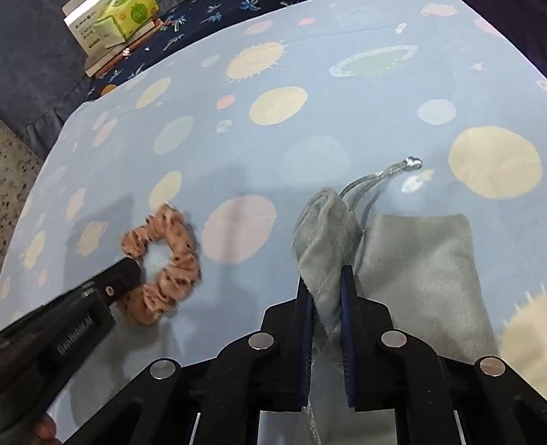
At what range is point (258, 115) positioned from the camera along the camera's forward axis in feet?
0.771

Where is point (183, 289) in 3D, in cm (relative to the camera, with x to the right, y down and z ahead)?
(-5.1, 3.7, 17.1)

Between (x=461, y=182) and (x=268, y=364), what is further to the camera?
(x=461, y=182)

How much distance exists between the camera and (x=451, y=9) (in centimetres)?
22.7

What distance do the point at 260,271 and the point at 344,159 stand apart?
0.079 metres

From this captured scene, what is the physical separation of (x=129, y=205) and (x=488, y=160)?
25.8cm

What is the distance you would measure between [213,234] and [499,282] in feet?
0.512

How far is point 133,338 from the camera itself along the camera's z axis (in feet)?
0.587

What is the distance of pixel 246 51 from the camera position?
304 mm

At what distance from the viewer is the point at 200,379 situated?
7.4 centimetres

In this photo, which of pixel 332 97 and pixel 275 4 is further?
pixel 275 4

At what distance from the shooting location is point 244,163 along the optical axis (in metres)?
0.213

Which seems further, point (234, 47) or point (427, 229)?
point (234, 47)

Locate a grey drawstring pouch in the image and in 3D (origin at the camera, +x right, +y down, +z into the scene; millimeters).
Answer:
(407, 266), at (52, 18, 116)

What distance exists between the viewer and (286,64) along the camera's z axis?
261 mm

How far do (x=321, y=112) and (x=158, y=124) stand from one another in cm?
17.5

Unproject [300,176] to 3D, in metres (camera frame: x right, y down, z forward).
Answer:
(0.016, -0.027, 0.186)

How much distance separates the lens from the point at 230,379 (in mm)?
66
